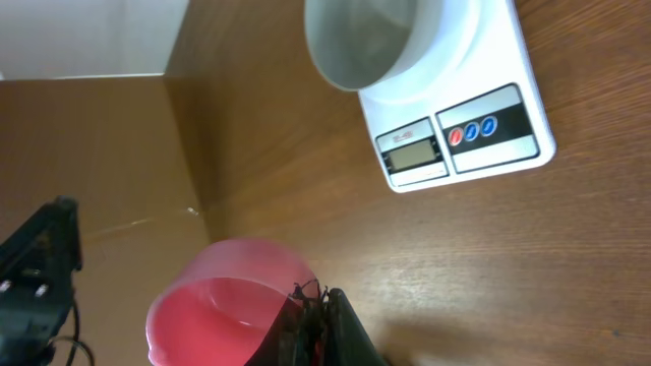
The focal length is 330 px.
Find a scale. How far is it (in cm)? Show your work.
Location: (458, 125)
Opposite edges: (365, 116), (531, 68)
Size in pixels = √((531 - 365)² + (116 - 68)²) = 173 px
Real size ≈ 15.3 cm
Depth = focal length × real size / size in pixels = 330 × 15.3 / 173 = 29.2 cm
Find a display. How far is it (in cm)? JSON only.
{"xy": [414, 154], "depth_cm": 31.1}
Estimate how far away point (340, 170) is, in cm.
43.2
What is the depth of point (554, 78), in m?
0.228
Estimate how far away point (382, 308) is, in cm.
42.3
